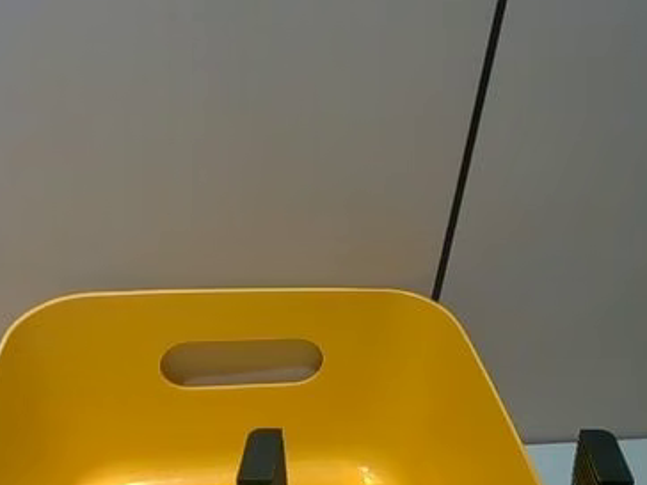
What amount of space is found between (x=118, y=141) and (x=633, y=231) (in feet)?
0.805

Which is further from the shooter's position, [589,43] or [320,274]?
[320,274]

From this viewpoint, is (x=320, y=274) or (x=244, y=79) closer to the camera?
(x=244, y=79)

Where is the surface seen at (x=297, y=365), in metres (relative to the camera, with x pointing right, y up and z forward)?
(-0.013, -0.065, 0.369)

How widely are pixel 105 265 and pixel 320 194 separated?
0.102m

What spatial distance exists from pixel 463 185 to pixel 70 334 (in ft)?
0.626

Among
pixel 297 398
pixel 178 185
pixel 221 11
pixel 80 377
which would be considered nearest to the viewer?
pixel 221 11

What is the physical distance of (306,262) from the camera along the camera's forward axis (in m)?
0.335

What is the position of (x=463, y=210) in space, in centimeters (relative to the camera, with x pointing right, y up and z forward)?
(6.6, 1.5, 32.7)

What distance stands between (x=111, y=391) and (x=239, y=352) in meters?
0.064

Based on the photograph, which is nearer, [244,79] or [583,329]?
[244,79]

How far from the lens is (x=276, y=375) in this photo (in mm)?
371

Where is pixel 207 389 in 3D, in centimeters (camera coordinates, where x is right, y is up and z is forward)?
(-5.9, -7.6, 35.9)

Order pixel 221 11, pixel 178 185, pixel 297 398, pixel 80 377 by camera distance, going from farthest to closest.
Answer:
1. pixel 297 398
2. pixel 80 377
3. pixel 178 185
4. pixel 221 11

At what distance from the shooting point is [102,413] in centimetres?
35.2

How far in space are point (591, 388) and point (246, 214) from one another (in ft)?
0.772

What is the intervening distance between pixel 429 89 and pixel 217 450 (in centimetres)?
22.1

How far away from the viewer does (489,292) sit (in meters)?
0.356

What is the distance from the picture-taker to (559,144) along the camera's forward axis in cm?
31.2

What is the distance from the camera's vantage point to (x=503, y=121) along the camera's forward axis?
304mm

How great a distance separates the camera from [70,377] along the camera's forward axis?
33.4cm

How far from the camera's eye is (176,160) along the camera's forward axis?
11.82 inches

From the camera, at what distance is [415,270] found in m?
0.345
